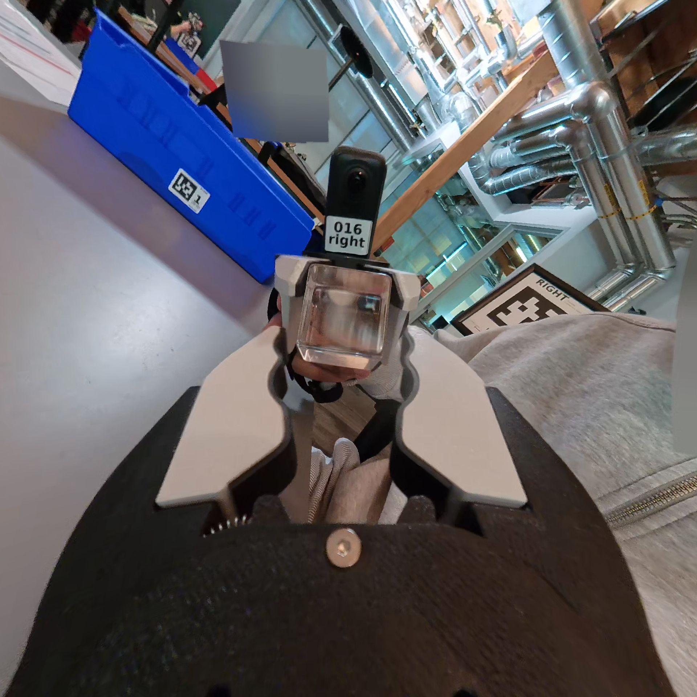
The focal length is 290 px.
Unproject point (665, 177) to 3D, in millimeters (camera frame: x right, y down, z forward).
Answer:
(2458, -1327, 2267)

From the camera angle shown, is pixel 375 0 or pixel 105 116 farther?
pixel 375 0

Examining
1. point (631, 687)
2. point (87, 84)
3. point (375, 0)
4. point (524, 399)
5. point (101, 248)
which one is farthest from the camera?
point (375, 0)

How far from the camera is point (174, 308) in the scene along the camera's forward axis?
233mm

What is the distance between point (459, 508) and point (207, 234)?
0.420 m

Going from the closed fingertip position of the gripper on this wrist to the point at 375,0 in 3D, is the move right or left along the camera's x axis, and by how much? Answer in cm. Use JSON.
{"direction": "right", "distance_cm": 32.1}

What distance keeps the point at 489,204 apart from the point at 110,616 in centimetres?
488.1

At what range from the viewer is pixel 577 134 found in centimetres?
211.4

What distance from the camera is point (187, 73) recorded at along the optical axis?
2.806 m

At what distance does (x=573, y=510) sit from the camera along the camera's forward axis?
0.059m

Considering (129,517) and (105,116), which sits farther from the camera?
(105,116)

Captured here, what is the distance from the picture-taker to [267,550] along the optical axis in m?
0.049

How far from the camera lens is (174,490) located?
63 millimetres

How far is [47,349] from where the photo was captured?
0.458ft

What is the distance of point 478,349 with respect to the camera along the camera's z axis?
1.235 ft

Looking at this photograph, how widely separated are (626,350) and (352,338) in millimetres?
269

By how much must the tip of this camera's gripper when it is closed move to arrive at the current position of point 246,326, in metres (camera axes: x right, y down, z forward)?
(-0.104, -0.014, 0.158)

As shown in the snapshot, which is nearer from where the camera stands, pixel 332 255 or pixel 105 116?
pixel 332 255

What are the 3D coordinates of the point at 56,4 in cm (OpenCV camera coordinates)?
(-203.2, -239.0, 203.2)

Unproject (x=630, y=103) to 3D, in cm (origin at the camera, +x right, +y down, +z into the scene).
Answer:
(234.0, -203.6, 243.1)

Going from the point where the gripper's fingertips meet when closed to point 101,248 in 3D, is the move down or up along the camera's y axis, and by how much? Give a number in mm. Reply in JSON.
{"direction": "up", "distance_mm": 65}

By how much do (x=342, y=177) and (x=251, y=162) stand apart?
1.233ft

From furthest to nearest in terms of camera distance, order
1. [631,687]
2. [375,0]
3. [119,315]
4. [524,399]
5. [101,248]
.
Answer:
1. [375,0]
2. [524,399]
3. [101,248]
4. [119,315]
5. [631,687]

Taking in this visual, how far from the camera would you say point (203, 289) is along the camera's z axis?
287 millimetres

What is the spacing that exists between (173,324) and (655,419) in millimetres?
354

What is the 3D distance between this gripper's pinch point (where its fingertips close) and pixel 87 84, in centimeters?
40.7

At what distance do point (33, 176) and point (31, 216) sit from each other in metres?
0.055
